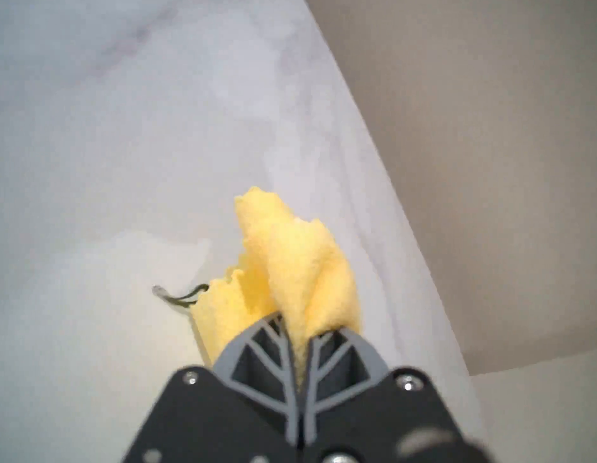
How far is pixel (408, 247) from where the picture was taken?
I'd say 74.4 centimeters.
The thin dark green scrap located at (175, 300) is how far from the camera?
18.6 centimeters from the camera.
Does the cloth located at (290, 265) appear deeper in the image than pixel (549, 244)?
no
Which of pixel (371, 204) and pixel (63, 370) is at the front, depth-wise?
The closer one is pixel (63, 370).
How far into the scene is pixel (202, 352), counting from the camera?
I'd estimate 18.8 centimeters.
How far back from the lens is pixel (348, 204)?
49.1 centimeters.
